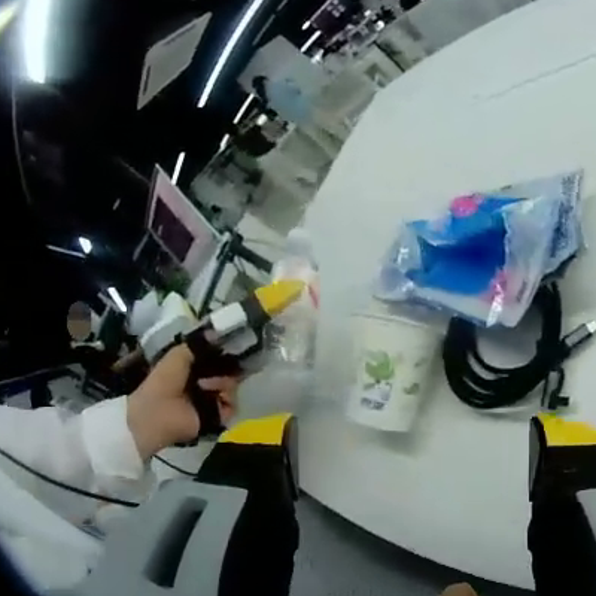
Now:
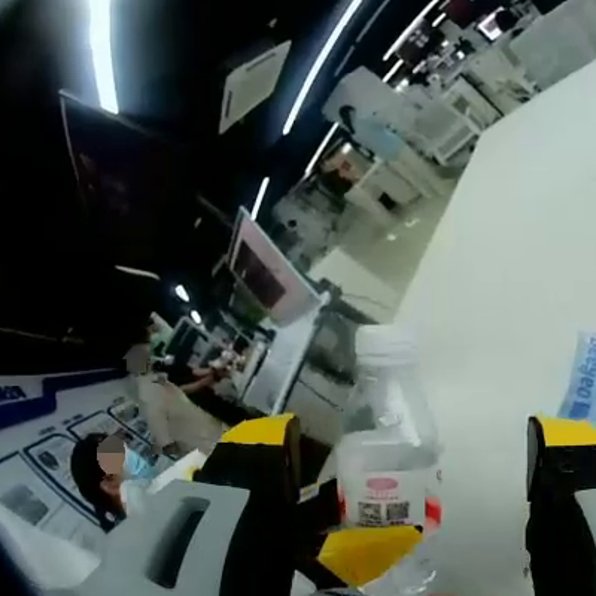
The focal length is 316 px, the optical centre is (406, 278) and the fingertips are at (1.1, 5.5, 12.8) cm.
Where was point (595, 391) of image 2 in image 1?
[400, 252]
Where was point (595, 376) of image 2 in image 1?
[402, 244]
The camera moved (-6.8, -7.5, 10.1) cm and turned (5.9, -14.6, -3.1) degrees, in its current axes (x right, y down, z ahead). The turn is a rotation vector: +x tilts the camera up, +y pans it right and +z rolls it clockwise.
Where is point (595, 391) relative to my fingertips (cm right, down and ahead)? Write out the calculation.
Match in image 1: (400, 252)
Lens distortion: too large to triangulate
Depth by eye ≈ 21.3 cm
Right of the camera ≈ 15.4 cm
Down from the camera ≈ 9.2 cm
Offset = (right, down, depth) − fingertips = (15.4, 9.2, 21.3) − (1.1, 5.5, 12.8) = (14.3, 3.7, 8.5) cm
Between the fingers? no
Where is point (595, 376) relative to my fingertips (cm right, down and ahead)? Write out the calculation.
Match in image 1: (402, 244)
Lens distortion: too large to triangulate
Depth by eye ≈ 22.0 cm
Right of the camera ≈ 15.7 cm
Down from the camera ≈ 8.2 cm
Offset = (right, down, depth) − fingertips = (15.7, 8.2, 22.0) − (1.1, 5.5, 12.8) = (14.6, 2.7, 9.2) cm
Between the fingers? no
